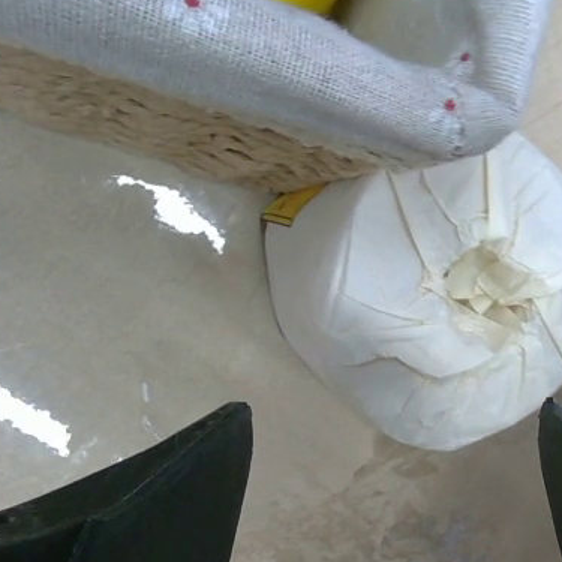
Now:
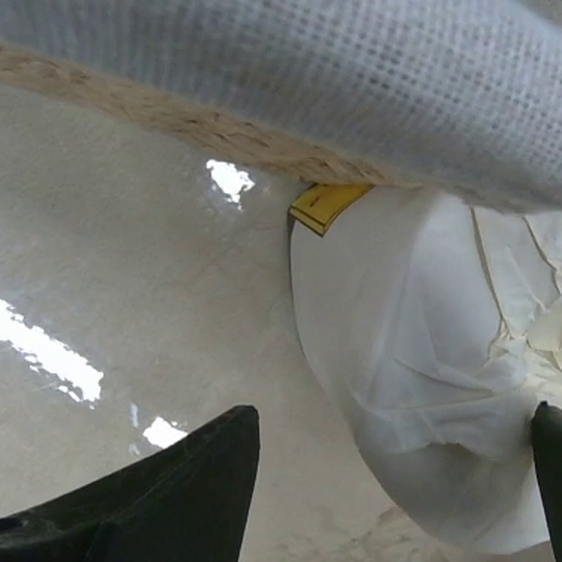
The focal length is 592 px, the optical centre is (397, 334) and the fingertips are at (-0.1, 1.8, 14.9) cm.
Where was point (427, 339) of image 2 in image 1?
[369, 280]
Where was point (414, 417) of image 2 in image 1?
[363, 337]
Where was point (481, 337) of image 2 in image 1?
[410, 281]
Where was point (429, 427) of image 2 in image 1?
[375, 345]
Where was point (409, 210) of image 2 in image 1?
[350, 193]
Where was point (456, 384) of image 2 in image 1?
[394, 314]
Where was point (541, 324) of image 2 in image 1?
[457, 277]
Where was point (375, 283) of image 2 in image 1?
[332, 245]
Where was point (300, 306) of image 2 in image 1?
[275, 289]
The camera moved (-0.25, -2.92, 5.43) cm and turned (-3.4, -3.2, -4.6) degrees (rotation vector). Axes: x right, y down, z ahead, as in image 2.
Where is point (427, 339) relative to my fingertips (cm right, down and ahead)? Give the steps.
Match in image 1: (369, 280)
Lens distortion: small
Corrected for the turn = (369, 280) rotated by (3.4, 3.2, 4.6) degrees = (408, 244)
Disparity in y = 244 − 339 = -95 px
Pixels from centre = 244 − 334 = -90 px
Depth = (focal length × move down − pixels from centre × move ahead) / disparity = (592 × (-2.92) − (-90) × 5.43) / (-95) = (-1728.64 − (-488.7)) / (-95) = -1239.94 / (-95) = 13.1 cm
Right of the camera = (x − centre x) × depth / focal length = (427 − 397) × 13.1 / 592 = 0.7 cm
Down from the camera = (y − centre y) × depth / focal length = (339 − 334) × 13.1 / 592 = 0.1 cm
Offset = (right, down, depth) − fingertips = (0.7, 0.1, 13.1) − (-0.1, 1.8, 14.9) = (0.8, -1.7, -1.8) cm
Would closing now pinch that exact spot? no
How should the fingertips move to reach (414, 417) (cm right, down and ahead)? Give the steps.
Match in image 1: (363, 337)
Lens distortion: small
Corrected for the turn = (363, 337) rotated by (3.4, 3.2, 4.6) degrees = (397, 300)
Disparity in y = 300 − 417 = -117 px
Pixels from centre = 300 − 334 = -34 px
Depth = (focal length × move down − pixels from centre × move ahead) / disparity = (592 × (-2.92) − (-34) × 5.43) / (-117) = (-1728.64 − (-184.62)) / (-117) = -1544.02 / (-117) = 13.2 cm
Right of the camera = (x − centre x) × depth / focal length = (414 − 397) × 13.2 / 592 = 0.4 cm
Down from the camera = (y − centre y) × depth / focal length = (417 − 334) × 13.2 / 592 = 1.9 cm
Offset = (right, down, depth) − fingertips = (0.4, 1.9, 13.2) − (-0.1, 1.8, 14.9) = (0.5, 0.1, -1.7) cm
Would closing now pinch that exact spot? maybe
